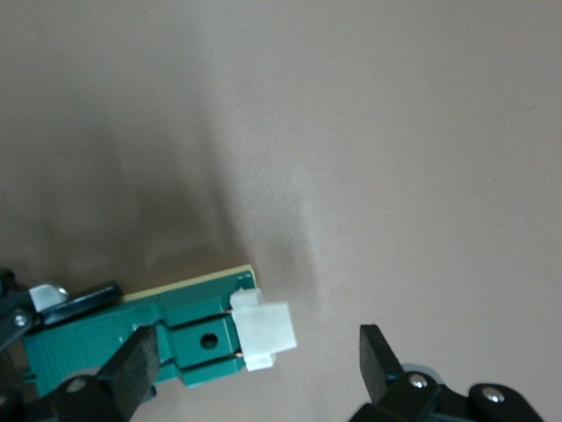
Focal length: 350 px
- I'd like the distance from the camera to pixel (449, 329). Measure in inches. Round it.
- Somewhere near 10 in.
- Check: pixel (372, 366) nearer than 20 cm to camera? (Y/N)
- Y.
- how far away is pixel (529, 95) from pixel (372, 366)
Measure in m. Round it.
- It's about 0.23 m.
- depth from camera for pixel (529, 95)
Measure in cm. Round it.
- I'd say 25 cm.
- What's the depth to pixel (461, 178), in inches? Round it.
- About 9 in.
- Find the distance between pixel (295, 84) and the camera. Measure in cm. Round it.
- Approximately 22 cm.
